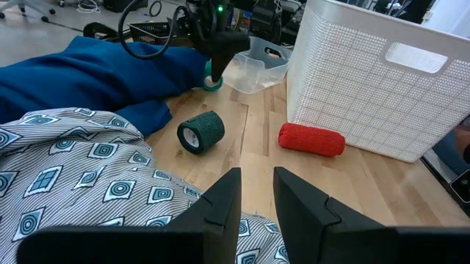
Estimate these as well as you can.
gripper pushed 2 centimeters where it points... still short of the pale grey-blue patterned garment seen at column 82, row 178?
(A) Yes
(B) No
A
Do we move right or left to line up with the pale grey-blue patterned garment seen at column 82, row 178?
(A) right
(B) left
B
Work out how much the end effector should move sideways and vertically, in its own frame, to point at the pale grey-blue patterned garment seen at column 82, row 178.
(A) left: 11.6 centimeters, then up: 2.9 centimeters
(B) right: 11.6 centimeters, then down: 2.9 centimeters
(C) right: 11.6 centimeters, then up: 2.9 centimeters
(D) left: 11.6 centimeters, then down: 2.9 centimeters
D
